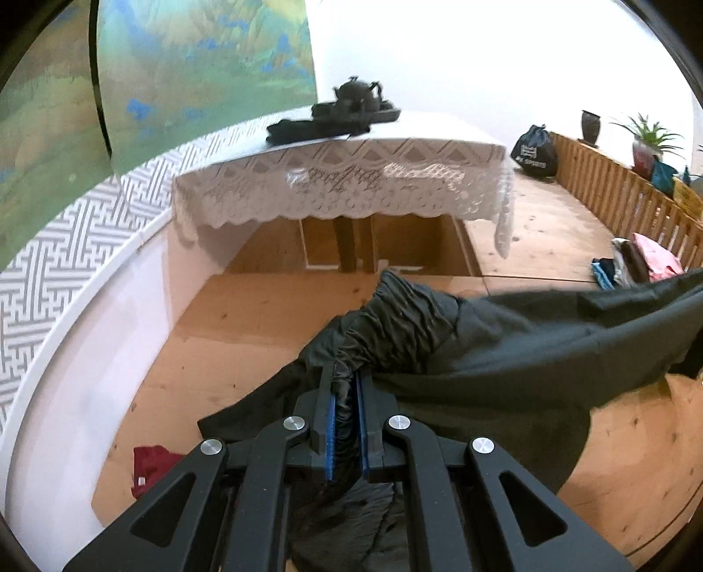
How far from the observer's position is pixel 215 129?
581 mm

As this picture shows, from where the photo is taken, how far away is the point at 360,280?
0.569 metres

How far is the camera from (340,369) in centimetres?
10.3

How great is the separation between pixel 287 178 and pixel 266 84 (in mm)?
703

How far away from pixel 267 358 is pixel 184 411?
179 millimetres

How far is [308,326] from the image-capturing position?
0.488m

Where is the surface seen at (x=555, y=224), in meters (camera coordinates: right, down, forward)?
(0.698, -0.248, 0.681)

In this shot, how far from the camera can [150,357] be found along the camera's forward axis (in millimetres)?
455

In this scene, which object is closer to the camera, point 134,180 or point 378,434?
point 378,434

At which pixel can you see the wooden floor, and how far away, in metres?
[246, 317], 0.526 metres

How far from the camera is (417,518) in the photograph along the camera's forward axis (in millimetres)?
42

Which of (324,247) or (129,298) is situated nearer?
(129,298)

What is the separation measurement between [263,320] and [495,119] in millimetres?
1730

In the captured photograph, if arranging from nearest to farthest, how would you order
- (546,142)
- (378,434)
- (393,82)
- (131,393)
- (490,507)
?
(490,507)
(378,434)
(131,393)
(546,142)
(393,82)

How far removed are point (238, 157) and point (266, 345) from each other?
14.10 inches

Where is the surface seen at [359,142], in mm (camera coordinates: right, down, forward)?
(22, -255, 392)

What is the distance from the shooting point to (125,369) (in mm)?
389

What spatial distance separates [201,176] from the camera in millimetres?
470
